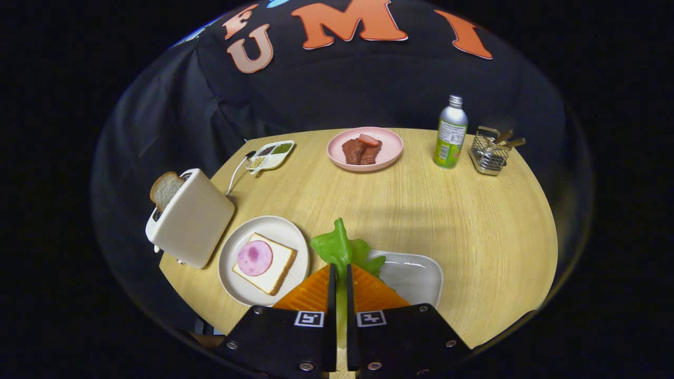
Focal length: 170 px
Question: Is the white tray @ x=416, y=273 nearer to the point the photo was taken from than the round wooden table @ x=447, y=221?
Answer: yes

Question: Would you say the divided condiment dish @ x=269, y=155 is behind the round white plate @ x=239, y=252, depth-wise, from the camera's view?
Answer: yes

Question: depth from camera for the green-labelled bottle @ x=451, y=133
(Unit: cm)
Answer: 26.3 cm

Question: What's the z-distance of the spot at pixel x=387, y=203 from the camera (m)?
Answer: 0.316 m

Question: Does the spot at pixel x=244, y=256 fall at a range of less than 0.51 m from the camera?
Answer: yes

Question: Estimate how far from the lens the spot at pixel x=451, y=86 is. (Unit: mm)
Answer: 348 mm

